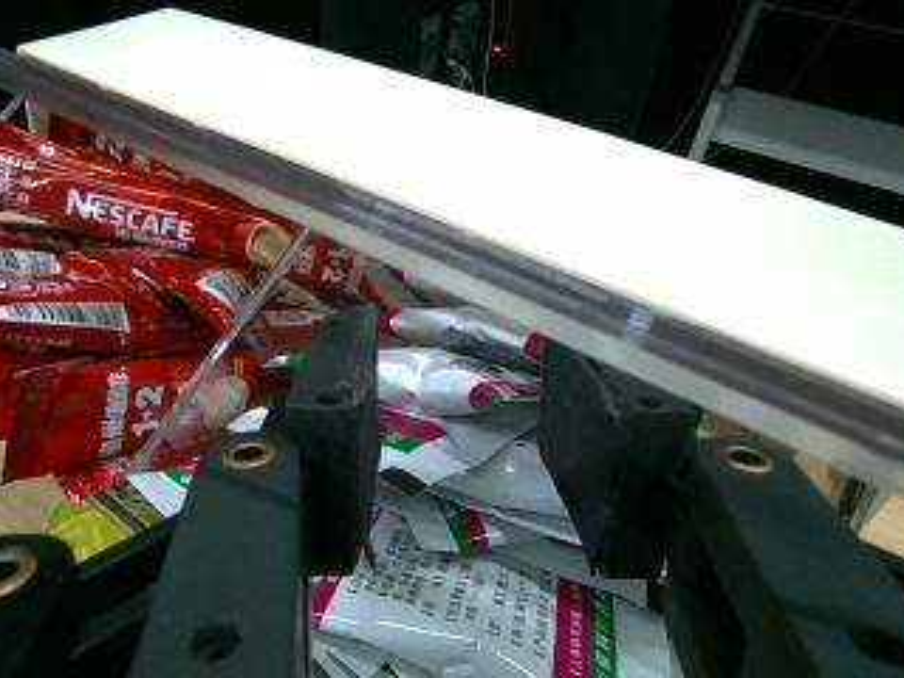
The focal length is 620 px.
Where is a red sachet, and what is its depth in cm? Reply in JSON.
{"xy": [128, 210], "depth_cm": 18.7}
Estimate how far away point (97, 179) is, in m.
0.190
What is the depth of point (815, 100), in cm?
161.1
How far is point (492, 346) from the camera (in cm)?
15.0
